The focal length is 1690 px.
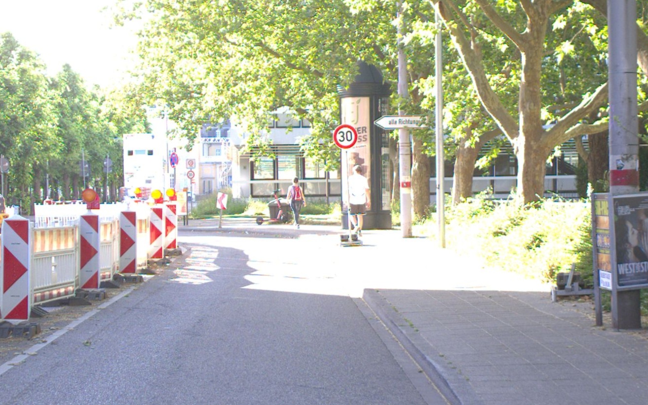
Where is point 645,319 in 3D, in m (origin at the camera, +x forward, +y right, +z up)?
(15.55, 2.96, -1.07)

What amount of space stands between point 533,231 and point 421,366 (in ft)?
39.2

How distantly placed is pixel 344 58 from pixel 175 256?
40.7 feet

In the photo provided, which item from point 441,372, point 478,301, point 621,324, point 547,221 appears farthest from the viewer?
point 547,221

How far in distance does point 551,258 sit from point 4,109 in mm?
53655

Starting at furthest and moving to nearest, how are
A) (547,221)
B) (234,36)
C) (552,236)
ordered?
1. (234,36)
2. (547,221)
3. (552,236)

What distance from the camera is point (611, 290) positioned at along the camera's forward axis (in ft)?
52.4

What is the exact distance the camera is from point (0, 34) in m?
76.6

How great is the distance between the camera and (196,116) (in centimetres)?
7081

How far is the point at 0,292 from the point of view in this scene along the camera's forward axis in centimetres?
1669

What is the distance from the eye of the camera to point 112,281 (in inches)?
913

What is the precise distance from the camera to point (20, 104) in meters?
76.5

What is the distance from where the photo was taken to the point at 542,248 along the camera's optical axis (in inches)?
1023

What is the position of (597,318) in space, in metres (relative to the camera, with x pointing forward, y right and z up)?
(17.56, 2.84, -1.19)

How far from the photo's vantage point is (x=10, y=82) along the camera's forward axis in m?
77.2

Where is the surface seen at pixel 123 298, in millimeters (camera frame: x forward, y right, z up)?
(23484, -2792, -1329)

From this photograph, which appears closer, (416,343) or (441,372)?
(441,372)

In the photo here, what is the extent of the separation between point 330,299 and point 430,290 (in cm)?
145

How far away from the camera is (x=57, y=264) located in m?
20.4

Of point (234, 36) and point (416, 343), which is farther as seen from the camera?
point (234, 36)

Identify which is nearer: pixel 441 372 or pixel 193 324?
pixel 441 372

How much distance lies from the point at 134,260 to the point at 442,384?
1454cm

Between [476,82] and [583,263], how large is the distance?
1840 centimetres
